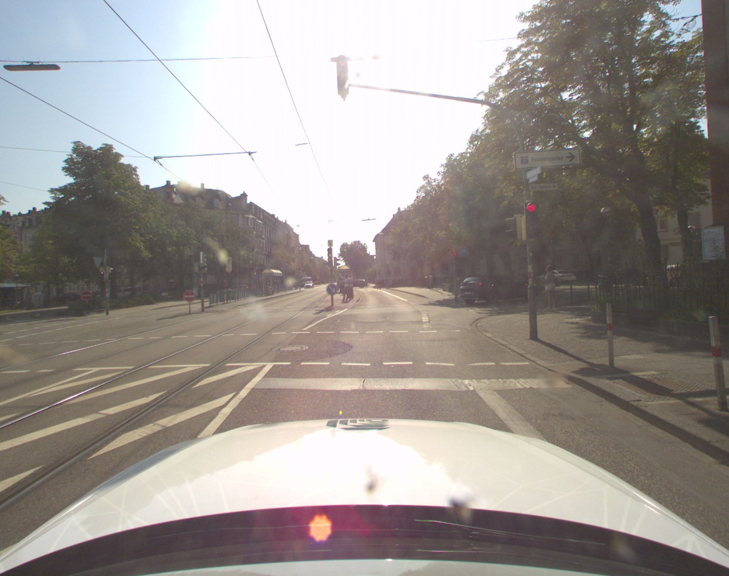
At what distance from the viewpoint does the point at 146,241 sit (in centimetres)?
3403

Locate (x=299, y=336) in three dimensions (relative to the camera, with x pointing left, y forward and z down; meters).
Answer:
(1.77, 10.14, 1.27)

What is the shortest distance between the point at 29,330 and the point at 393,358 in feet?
56.1

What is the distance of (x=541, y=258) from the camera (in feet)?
192

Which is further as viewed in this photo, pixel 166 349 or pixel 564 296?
pixel 564 296

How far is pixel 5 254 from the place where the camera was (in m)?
35.7

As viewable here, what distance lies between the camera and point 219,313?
20.4 m

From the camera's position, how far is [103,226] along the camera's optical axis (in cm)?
2851

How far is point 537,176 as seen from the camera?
809 cm

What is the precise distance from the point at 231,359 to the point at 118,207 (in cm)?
3263

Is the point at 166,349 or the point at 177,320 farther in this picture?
the point at 177,320

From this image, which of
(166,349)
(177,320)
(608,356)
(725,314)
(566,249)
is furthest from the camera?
(566,249)

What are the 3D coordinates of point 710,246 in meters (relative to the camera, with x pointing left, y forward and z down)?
(-9.90, 11.14, -1.18)

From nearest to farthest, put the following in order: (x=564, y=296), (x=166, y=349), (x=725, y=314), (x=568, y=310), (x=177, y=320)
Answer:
1. (x=725, y=314)
2. (x=166, y=349)
3. (x=568, y=310)
4. (x=177, y=320)
5. (x=564, y=296)

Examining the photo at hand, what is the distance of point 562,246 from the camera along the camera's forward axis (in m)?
53.8

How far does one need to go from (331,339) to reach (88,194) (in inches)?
1116

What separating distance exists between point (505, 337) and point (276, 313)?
11389 mm

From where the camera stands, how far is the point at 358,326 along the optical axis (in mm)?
12026

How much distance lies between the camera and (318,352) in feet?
25.4

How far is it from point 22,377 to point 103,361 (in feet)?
4.20

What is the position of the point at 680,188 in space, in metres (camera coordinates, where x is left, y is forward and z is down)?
(-18.07, 22.11, -5.64)

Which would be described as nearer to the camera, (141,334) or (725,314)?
(725,314)

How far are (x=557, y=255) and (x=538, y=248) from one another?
805 centimetres
